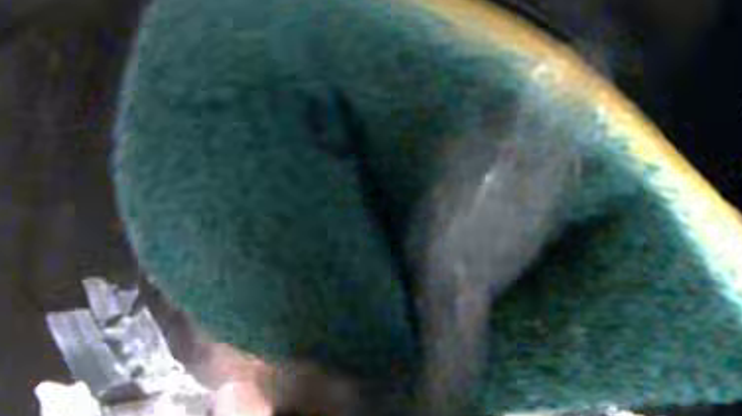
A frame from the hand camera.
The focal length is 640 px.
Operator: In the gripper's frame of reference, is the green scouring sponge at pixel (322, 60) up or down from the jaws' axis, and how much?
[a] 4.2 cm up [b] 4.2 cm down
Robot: a
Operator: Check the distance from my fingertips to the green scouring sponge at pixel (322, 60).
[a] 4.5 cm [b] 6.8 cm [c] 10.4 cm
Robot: a
